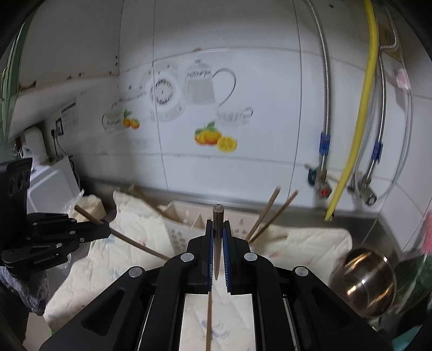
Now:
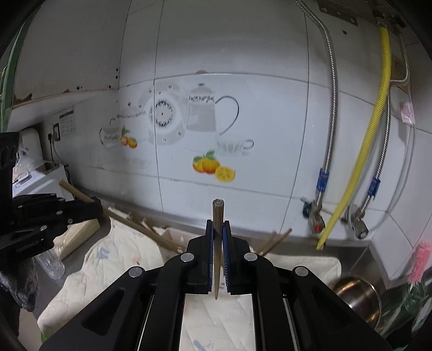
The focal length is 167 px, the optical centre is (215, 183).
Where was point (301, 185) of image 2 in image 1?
[304, 151]
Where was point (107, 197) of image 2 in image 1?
[113, 182]
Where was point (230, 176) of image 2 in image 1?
[232, 146]
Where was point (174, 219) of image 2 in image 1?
[179, 194]
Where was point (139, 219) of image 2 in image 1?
[144, 199]
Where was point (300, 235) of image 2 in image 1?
[307, 205]
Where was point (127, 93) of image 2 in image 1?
[127, 77]
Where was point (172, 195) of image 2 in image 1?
[176, 171]
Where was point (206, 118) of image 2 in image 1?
[205, 91]
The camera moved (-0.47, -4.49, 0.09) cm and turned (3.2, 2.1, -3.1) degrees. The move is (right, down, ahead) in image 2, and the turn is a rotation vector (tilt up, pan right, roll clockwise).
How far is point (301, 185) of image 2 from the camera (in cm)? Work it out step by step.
Same point in image 1: (304, 151)
Lens distortion: too large to triangulate
Estimated depth ~ 32.9 cm
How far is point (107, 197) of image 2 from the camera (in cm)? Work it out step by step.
Same point in image 1: (113, 182)
Lens distortion: too large to triangulate
Estimated depth ~ 51.3 cm
